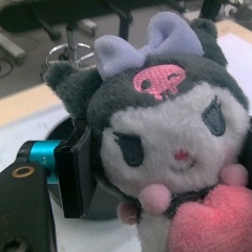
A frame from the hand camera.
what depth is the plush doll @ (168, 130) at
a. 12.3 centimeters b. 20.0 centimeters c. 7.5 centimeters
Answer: c
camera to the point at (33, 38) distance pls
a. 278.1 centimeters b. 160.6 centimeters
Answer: b
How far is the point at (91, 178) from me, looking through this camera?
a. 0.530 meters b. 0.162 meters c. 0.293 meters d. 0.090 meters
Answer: d
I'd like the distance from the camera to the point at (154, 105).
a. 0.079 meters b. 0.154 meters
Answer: a
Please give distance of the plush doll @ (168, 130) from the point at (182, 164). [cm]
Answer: 1.3 centimeters
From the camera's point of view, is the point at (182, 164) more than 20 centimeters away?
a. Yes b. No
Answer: b
